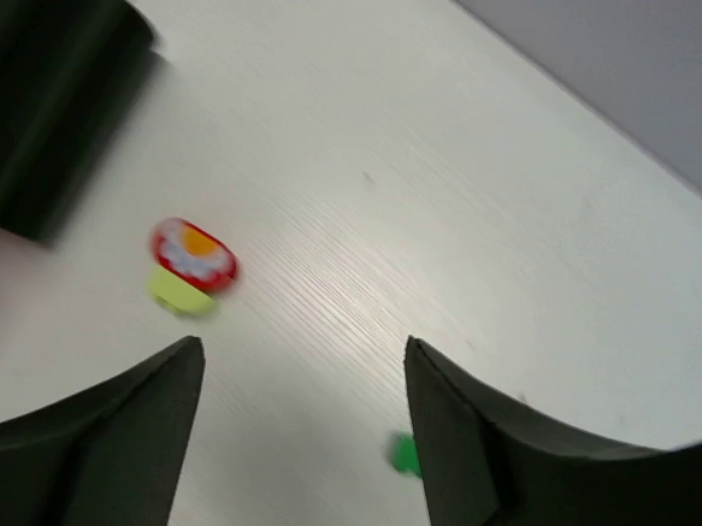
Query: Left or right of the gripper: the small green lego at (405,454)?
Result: right
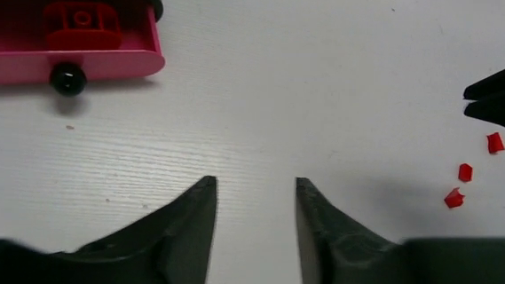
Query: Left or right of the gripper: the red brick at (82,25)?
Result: left
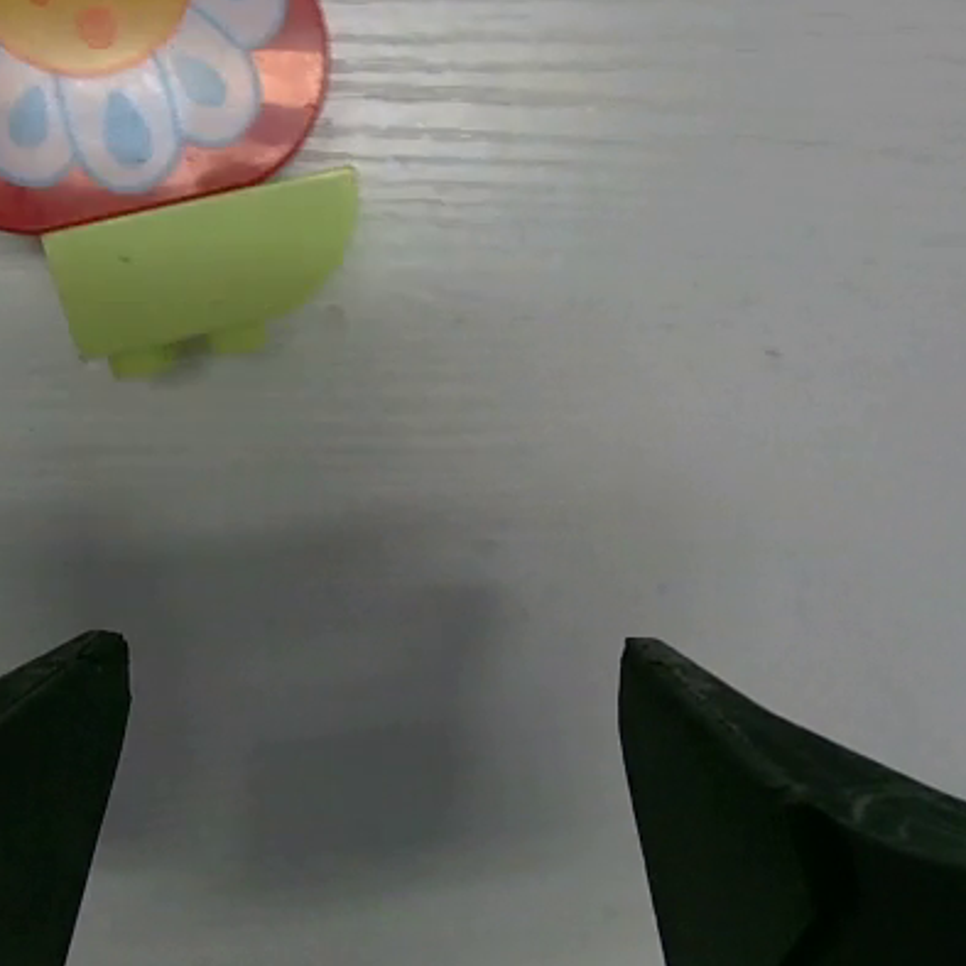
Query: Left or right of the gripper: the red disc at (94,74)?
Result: left
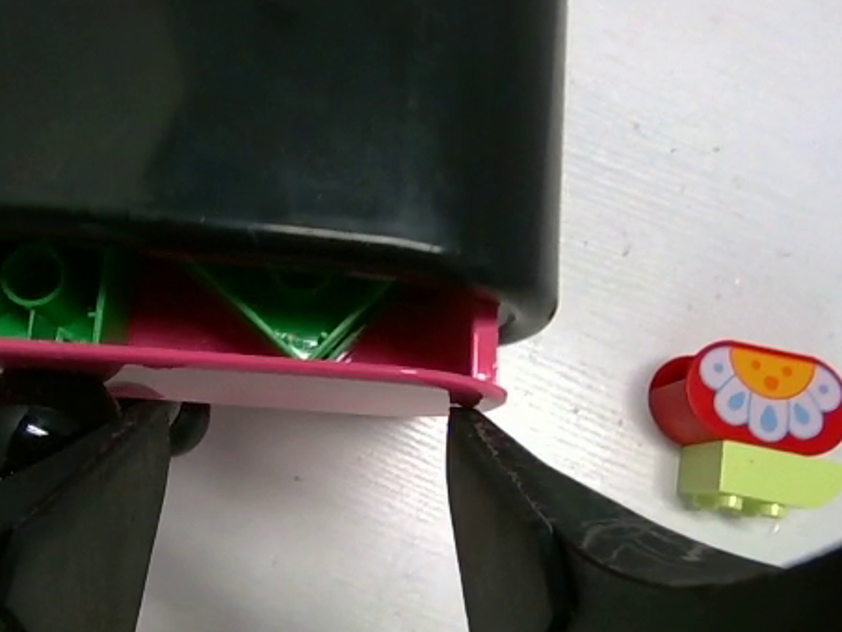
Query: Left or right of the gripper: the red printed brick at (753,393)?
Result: right
